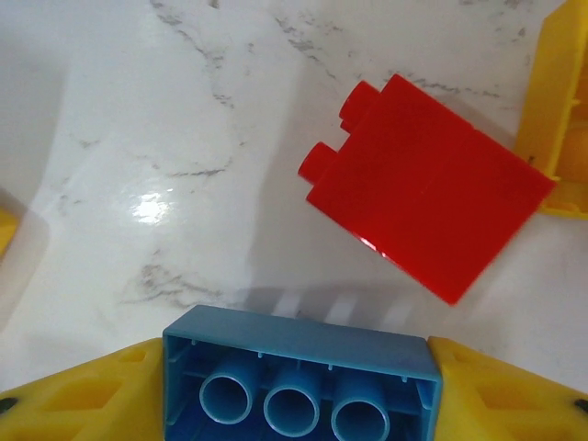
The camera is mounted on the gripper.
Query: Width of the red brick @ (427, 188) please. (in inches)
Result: roughly 1.7 inches
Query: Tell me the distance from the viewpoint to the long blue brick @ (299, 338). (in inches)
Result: roughly 3.6 inches
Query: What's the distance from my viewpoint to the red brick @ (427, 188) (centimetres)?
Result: roughly 7.3 centimetres
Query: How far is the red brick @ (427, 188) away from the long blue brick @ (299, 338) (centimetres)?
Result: roughly 4.8 centimetres
